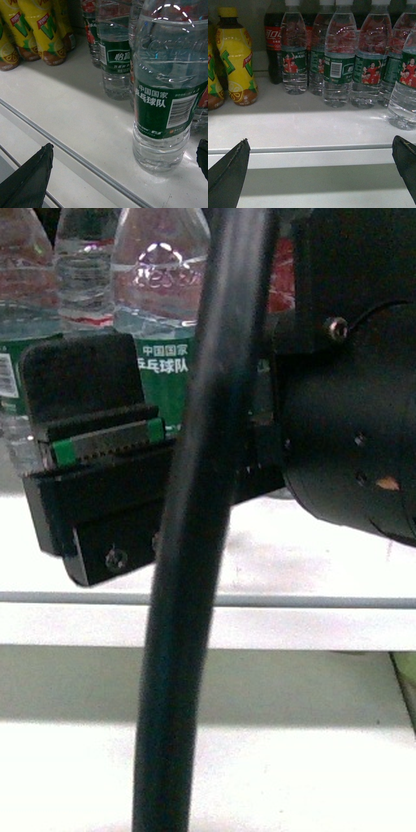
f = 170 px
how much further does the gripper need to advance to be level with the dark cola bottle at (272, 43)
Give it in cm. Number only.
39.8
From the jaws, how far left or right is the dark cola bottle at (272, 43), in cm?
8.8 left
